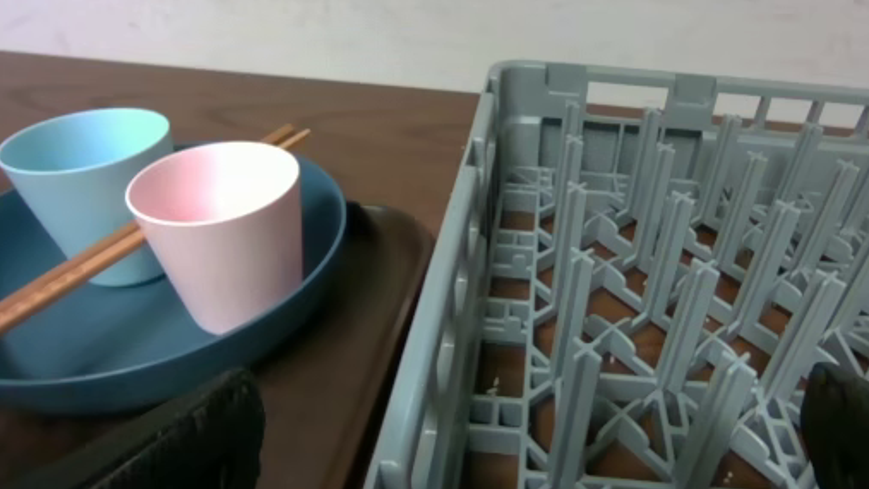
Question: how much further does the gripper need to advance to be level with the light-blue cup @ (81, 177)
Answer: It's 6.9 inches.

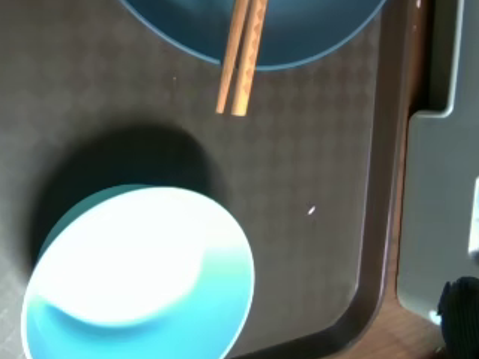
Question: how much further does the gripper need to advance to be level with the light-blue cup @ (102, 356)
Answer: It's 4.5 inches.

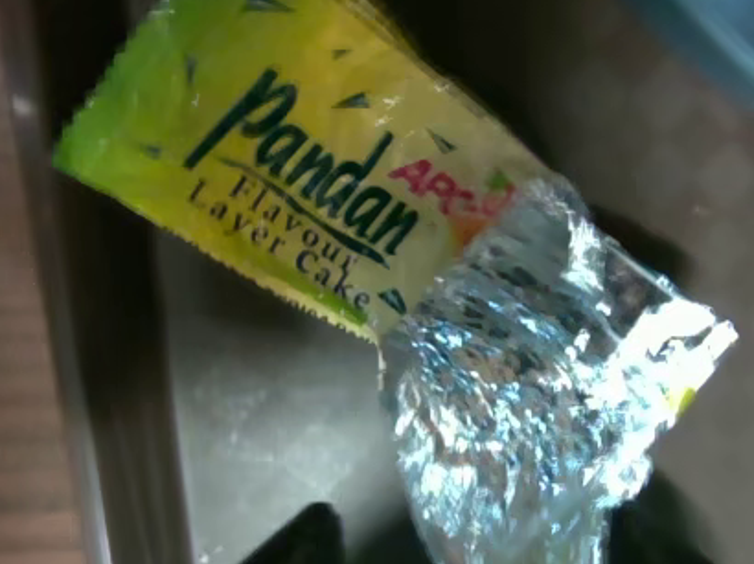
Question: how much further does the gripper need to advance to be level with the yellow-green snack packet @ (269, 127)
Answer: It's 1.4 inches.

